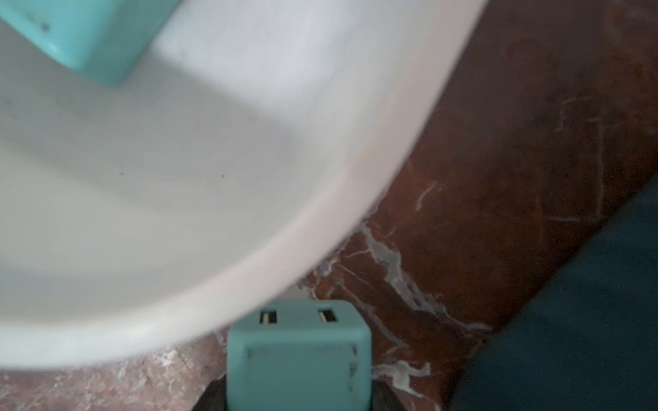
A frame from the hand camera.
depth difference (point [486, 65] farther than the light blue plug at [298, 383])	1.3 in
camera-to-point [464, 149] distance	4.4 in
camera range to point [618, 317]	3.3 in
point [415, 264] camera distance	4.4 in
